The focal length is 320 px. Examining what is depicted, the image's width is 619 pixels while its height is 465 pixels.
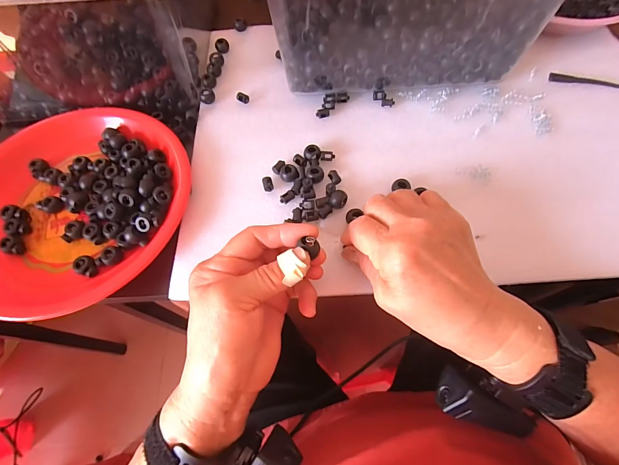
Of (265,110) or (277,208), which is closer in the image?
(277,208)

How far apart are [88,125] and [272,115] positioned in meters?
0.22

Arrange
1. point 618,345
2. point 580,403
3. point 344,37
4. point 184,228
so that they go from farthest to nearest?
point 618,345 → point 344,37 → point 184,228 → point 580,403

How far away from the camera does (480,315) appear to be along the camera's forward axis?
0.20 m

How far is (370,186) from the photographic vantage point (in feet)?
1.06

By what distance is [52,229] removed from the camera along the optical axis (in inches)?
12.74

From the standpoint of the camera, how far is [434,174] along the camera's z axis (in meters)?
0.33

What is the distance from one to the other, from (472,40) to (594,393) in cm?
31.2

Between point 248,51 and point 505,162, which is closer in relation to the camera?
point 505,162

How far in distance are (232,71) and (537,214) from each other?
1.232 feet

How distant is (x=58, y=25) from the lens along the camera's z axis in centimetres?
37.1

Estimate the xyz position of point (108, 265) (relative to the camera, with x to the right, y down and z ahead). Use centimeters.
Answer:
(-18.9, 3.1, 30.1)

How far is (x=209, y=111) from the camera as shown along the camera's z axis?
0.38 m

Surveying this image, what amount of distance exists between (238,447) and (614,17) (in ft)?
1.96

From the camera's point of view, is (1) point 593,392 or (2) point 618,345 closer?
(1) point 593,392

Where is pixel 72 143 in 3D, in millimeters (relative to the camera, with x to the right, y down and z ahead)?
(-276, -103, 373)

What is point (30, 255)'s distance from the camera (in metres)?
0.31

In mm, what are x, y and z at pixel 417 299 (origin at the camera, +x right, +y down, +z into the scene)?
(70, 43, 208)

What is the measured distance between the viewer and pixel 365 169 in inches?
13.16

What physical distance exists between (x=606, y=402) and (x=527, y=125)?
26.8 cm

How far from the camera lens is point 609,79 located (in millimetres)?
358

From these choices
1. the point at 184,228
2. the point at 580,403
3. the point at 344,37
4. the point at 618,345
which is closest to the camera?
the point at 580,403

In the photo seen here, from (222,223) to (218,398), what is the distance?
15.8 centimetres
